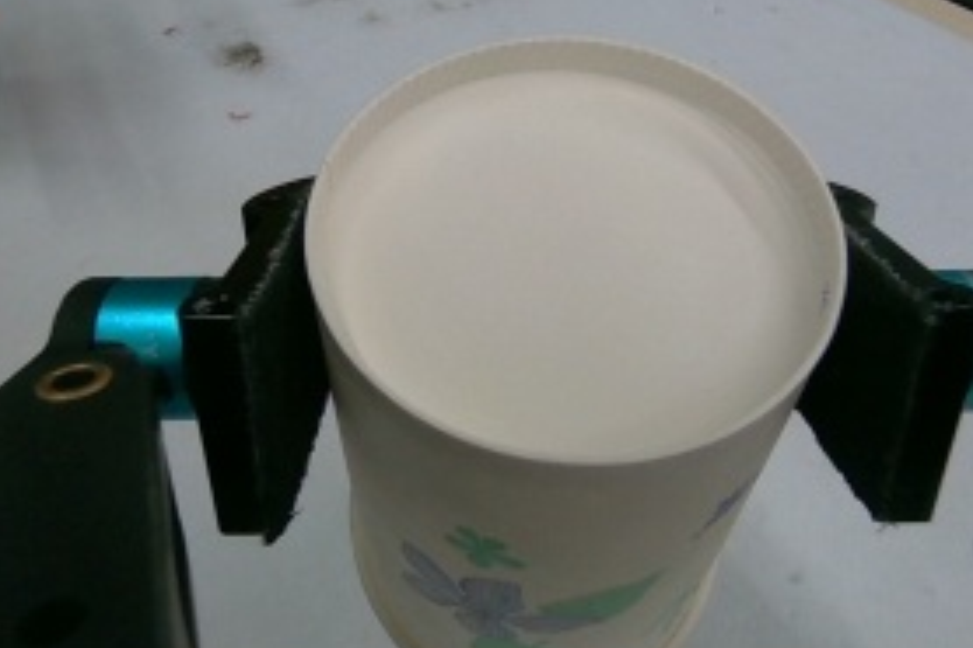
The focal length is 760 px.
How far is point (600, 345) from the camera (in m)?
0.082
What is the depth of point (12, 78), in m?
0.384
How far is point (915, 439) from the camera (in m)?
0.082
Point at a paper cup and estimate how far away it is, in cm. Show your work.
Pixel: (575, 246)
Edge pixels: (330, 366), (810, 366)
Size in the image = 810 - 330 = 480 px
Physical size ≈ 5.0 cm
Depth = focal length × physical size / size in the image = 760 × 5.0 / 480 = 7.9 cm
